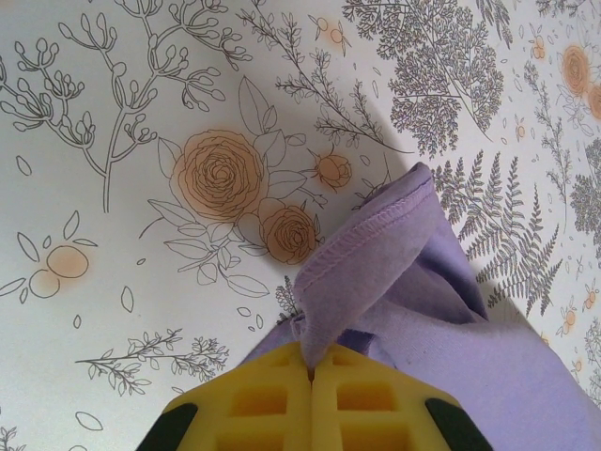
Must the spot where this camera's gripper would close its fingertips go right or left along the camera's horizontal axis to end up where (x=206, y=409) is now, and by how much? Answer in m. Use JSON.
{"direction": "left", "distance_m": 0.019}

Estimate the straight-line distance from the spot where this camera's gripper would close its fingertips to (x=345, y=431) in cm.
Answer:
3.6

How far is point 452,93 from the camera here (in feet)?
0.728

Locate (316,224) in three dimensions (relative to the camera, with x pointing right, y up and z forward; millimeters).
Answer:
(6, 1, 177)

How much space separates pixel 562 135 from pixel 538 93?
0.042 metres

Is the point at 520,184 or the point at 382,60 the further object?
the point at 520,184

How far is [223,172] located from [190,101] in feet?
0.102

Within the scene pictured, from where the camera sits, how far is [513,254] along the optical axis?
25.3cm

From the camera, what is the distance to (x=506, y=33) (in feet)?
0.811

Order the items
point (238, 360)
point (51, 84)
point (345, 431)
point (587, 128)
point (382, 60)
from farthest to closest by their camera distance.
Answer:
point (587, 128) → point (382, 60) → point (238, 360) → point (51, 84) → point (345, 431)

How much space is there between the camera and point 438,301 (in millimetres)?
194

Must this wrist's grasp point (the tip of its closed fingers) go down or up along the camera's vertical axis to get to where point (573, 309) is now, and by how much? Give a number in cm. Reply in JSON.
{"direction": "down", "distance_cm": 3.3}

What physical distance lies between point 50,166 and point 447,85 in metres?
0.209

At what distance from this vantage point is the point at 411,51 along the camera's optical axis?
8.10 inches

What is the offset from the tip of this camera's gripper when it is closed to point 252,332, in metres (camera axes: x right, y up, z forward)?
(-0.025, -0.013, 0.068)

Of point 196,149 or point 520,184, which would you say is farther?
point 520,184

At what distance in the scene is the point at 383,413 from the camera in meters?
0.061

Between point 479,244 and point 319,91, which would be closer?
point 319,91

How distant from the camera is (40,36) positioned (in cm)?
12.4

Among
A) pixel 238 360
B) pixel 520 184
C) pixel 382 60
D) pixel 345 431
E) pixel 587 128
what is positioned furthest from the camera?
pixel 587 128

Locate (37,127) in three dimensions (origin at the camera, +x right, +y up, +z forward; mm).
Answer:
(-91, 34, 124)

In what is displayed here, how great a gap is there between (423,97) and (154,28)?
0.145m

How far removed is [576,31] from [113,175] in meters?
0.354

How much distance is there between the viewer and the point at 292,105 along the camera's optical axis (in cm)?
17.0

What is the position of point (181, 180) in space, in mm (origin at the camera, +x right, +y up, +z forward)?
(-49, 18, 147)

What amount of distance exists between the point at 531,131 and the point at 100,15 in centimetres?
27.1

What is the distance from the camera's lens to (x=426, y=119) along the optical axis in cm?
21.2
